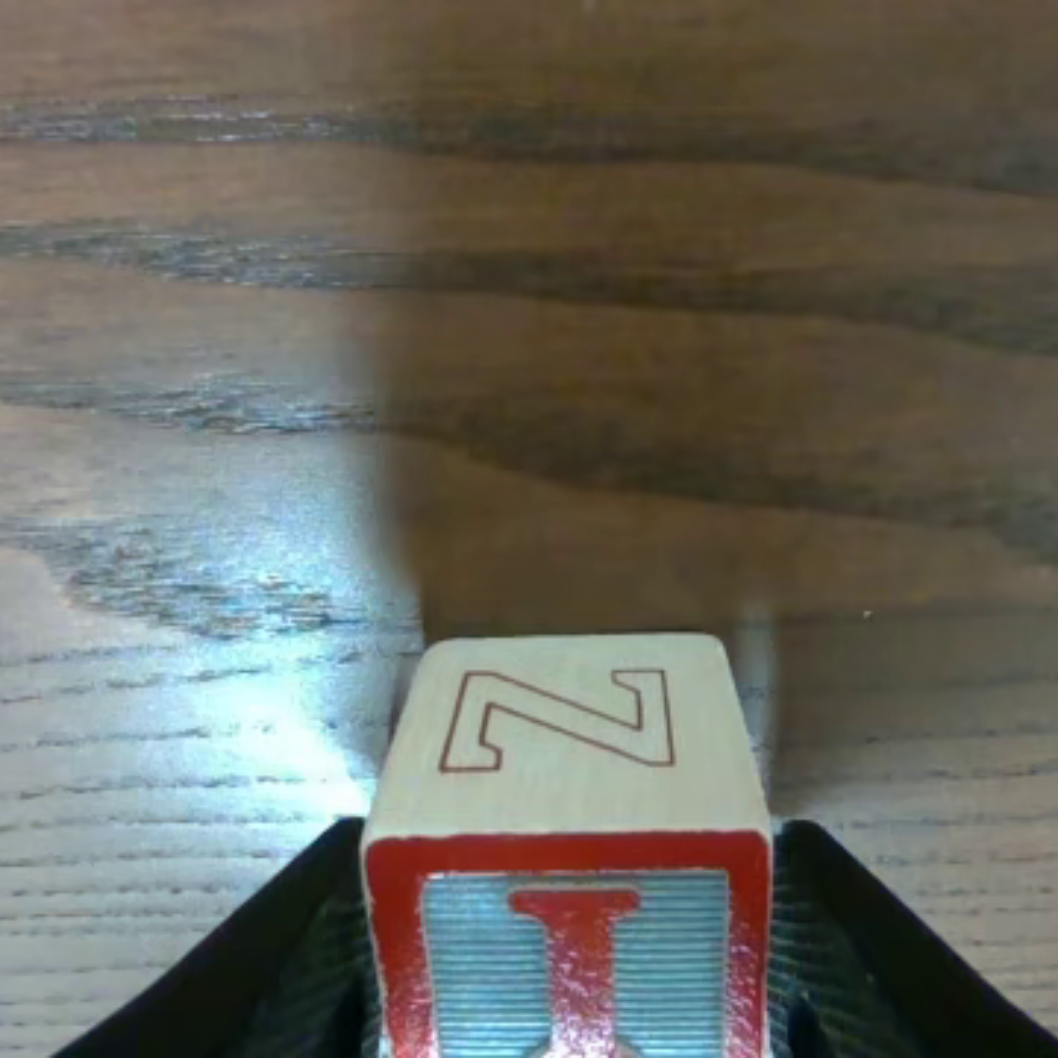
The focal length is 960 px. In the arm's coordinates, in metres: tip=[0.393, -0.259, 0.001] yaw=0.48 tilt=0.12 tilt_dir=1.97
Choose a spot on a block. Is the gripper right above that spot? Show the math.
Block: pixel (565, 853)
Spot straight below the gripper: (559, 867)
Error right in the image: about 0.000 m
Error up in the image: about 0.018 m
Image right, in the arm's axes = (cos(yaw), sin(yaw)) = (cos(0.48), sin(0.48)) = (0.887, 0.462)
Image up, in the arm's axes = (-sin(yaw), cos(yaw)) = (-0.462, 0.887)
Move = error right * image right + error up * image up = 0.000 * (0.887, 0.462) + 0.018 * (-0.462, 0.887) = (-0.008, 0.016) m
Goal = tip + move = (0.393, -0.259) + (-0.008, 0.016) = (0.385, -0.243) m
Length of the move = sqrt((-0.008)^2 + 0.016^2) = 0.018 m
Lined up (within 0.02 m)? 0.018 < 0.02, so yes
